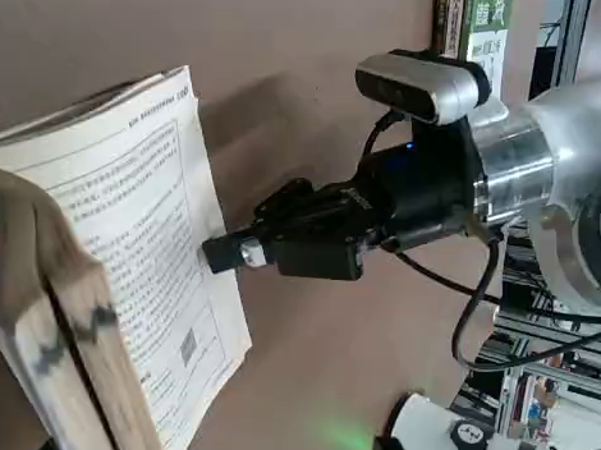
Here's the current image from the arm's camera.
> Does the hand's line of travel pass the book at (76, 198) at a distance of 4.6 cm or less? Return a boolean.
False
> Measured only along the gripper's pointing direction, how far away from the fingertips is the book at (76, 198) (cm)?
About 9.0 cm
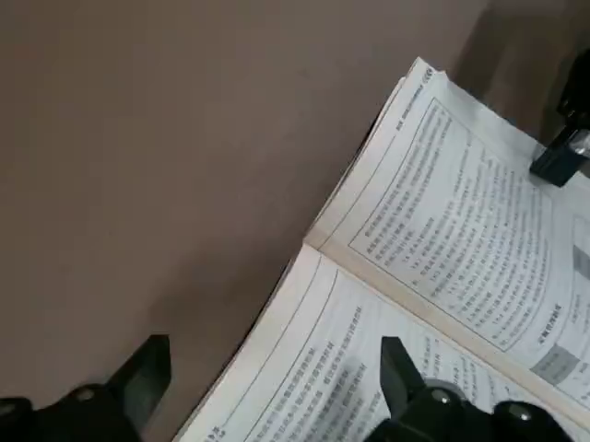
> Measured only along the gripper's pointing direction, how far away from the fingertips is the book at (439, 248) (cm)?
About 5.7 cm
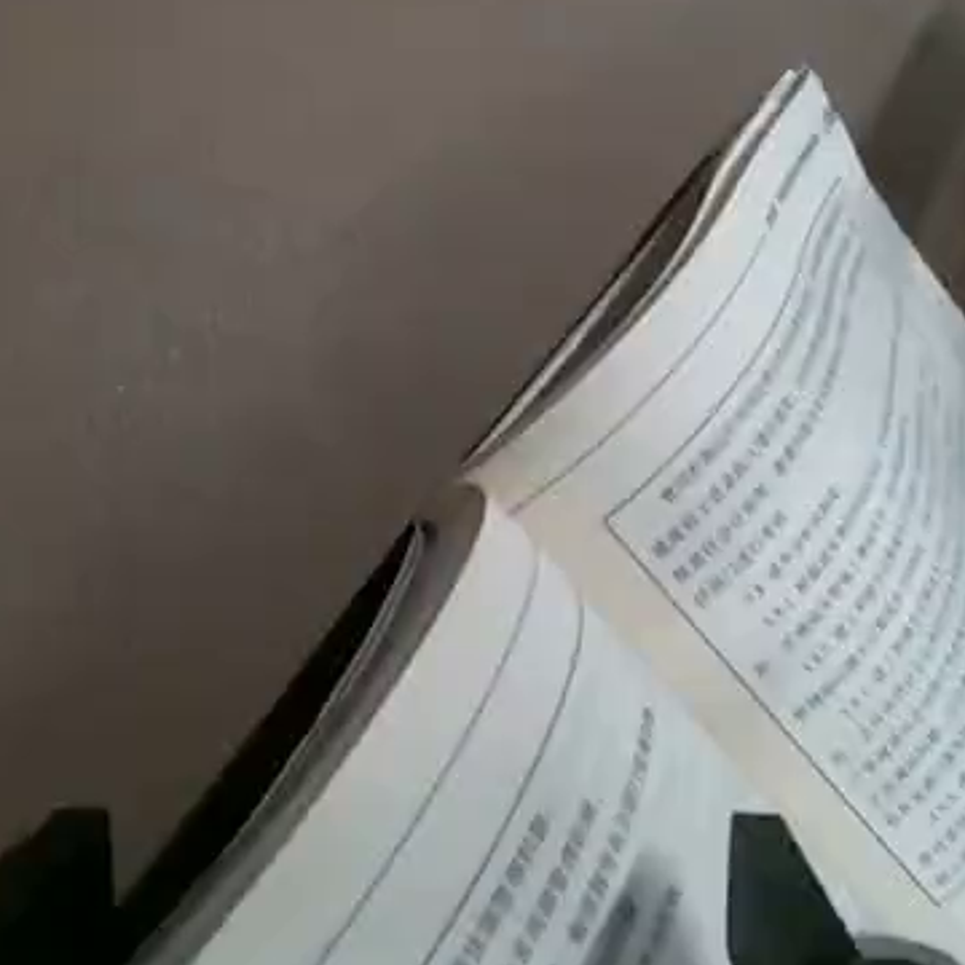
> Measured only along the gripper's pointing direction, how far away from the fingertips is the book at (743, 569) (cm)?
About 5.0 cm
